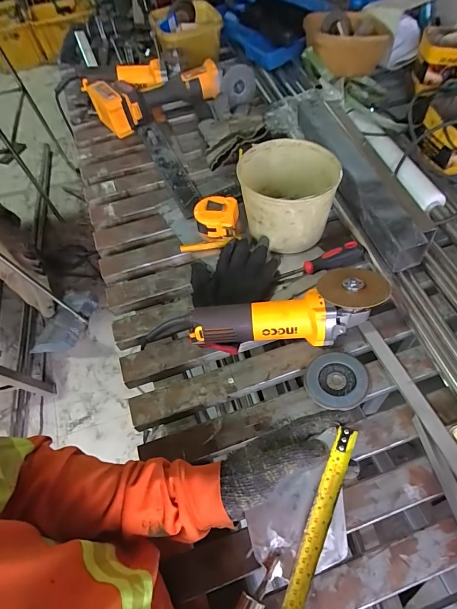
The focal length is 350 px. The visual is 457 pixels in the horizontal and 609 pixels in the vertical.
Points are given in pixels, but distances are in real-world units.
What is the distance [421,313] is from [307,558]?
0.402 metres

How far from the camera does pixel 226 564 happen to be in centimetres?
36.2

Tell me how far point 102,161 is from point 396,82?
77.8cm

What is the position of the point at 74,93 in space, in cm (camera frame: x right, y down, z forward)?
(-38.9, -51.8, 107.8)

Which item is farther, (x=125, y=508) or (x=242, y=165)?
(x=242, y=165)

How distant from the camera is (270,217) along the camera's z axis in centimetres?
60.1

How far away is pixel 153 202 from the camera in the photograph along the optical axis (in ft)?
2.637

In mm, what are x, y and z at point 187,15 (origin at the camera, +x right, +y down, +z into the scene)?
(-92, -714, 1084)

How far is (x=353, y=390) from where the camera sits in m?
0.469

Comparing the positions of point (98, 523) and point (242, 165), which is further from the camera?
point (242, 165)

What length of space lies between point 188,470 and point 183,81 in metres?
0.926

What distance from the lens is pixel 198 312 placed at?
53.3cm

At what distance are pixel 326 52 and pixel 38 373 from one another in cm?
156.7

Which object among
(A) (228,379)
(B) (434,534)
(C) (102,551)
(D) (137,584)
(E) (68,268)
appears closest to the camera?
(D) (137,584)

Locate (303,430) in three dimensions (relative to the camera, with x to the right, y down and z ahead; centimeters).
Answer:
(8.2, 14.0, 34.7)

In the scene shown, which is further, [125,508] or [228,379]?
[228,379]

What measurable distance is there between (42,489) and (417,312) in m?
0.548

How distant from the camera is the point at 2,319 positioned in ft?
6.111

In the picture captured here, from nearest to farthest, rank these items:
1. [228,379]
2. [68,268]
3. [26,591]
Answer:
[26,591]
[228,379]
[68,268]

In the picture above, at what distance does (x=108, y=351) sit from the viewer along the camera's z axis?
1665mm

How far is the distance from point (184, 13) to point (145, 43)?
19.3 cm

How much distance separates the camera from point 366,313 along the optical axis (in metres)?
0.485

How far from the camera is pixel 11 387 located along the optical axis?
1416mm
